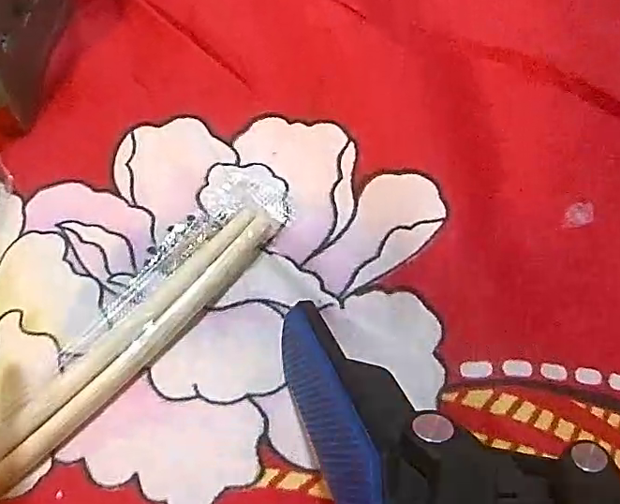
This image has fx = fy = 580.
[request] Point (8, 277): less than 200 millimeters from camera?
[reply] Yes
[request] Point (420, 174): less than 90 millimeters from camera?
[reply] No
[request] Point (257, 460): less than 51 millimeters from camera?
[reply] No
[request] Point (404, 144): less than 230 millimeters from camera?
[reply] Yes
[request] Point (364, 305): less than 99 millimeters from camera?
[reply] No
